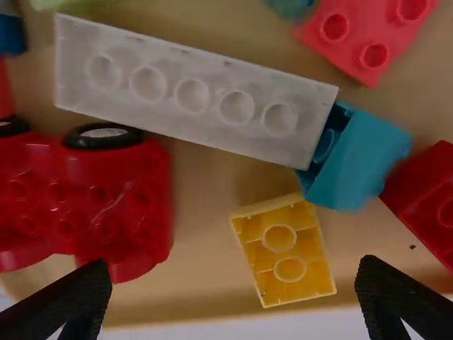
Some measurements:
Within 20mm, is the end effector aimed at the corner block near (361, 159)?
nope
How far must the end effector move forward until its tips are level with the corner block near (361, 159)? [mm] Number only.
10
What is the projected distance from the fingertips to the long block near (192, 99) along the approach direction? [mm] Number only.
32
Relative to my gripper, is the long block near (192, 99) on the left or the right?
left
wrist view, fingers at the long block near (192, 99), up or down?
up
